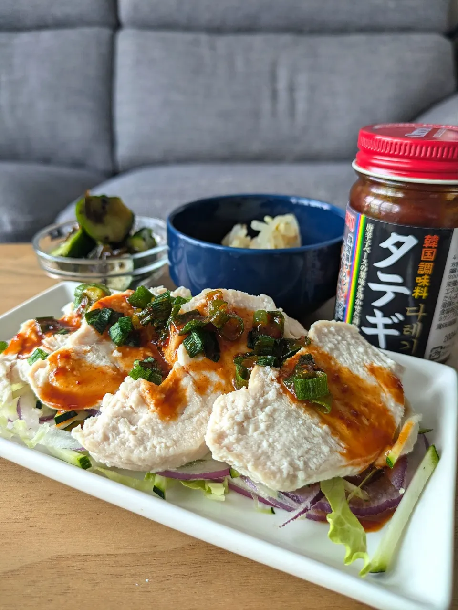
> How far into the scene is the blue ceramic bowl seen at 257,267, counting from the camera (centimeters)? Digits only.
39.0
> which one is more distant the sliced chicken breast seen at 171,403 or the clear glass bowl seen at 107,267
clear glass bowl
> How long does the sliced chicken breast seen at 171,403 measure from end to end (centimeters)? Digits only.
10.4
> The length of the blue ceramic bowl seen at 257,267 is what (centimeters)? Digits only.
10.3
